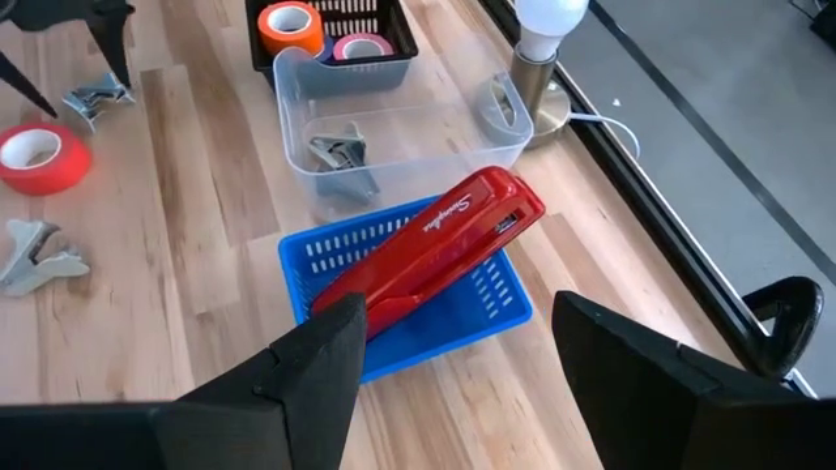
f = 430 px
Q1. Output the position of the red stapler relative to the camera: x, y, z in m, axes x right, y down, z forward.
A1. (0.007, 0.011, 0.259)

